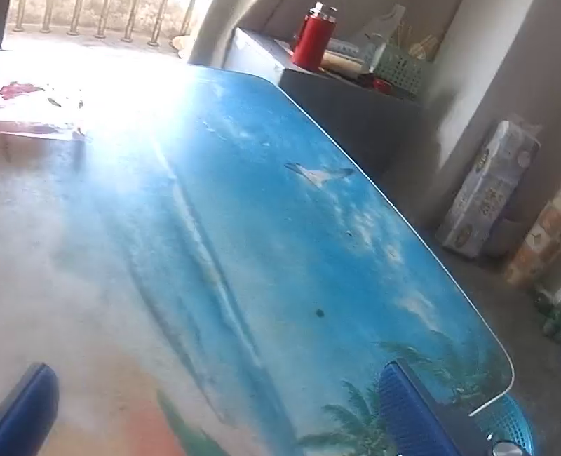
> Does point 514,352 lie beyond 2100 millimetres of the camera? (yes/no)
No
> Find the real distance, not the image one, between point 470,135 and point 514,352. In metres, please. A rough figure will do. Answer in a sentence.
The 3D distance between point 470,135 and point 514,352 comes to 0.73 metres.
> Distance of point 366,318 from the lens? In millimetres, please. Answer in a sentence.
The camera sees point 366,318 at a depth of 321 millimetres.
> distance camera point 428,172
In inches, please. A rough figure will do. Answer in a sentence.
Point 428,172 lies at roughly 59 inches from the camera.
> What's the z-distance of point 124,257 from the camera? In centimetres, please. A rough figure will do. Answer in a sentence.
The estimated depth of point 124,257 from the camera is 27 centimetres.
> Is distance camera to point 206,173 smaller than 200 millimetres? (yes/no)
No
